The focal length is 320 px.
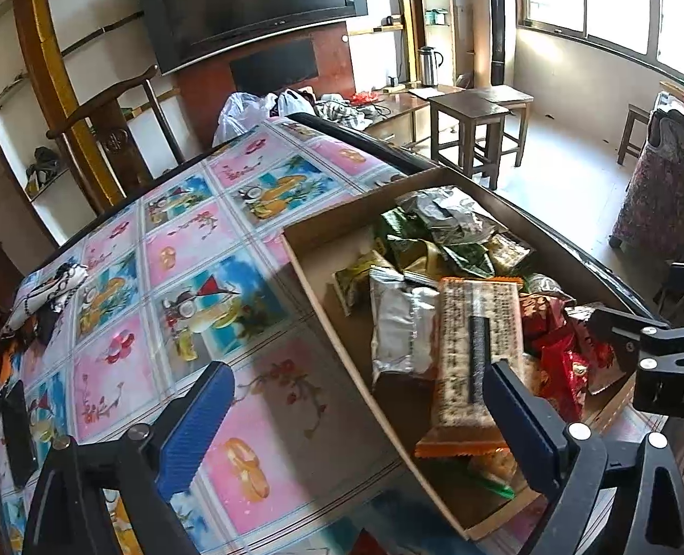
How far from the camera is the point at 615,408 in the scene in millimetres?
134

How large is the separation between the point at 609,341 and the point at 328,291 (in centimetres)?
23.0

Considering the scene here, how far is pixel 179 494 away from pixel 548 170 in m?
2.231

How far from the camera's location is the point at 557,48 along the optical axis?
5.521 ft

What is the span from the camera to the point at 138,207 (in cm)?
50.4

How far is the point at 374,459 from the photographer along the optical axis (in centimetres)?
19.0

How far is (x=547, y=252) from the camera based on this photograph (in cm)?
24.7

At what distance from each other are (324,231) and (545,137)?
99.22 inches

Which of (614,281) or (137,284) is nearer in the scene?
(614,281)

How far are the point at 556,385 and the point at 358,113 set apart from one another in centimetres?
170.0

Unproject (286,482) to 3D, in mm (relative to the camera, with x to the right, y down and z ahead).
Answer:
(-41, 144, 186)

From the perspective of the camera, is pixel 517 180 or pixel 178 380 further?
pixel 517 180

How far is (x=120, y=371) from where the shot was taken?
10.47 inches

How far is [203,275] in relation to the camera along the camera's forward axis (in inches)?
13.39

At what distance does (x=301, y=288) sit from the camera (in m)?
0.304

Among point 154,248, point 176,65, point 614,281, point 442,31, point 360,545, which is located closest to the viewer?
point 360,545

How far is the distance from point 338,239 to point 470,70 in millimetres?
2813

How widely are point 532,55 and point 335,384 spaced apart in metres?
3.190

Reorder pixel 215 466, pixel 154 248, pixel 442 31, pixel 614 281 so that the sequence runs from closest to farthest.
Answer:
pixel 215 466 < pixel 614 281 < pixel 154 248 < pixel 442 31

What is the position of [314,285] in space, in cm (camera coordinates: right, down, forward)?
(-2.6, 0.8, 29.9)

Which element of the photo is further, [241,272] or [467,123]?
[467,123]

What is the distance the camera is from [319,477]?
186 mm

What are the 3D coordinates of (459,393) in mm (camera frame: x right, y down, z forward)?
(68, 68, 167)
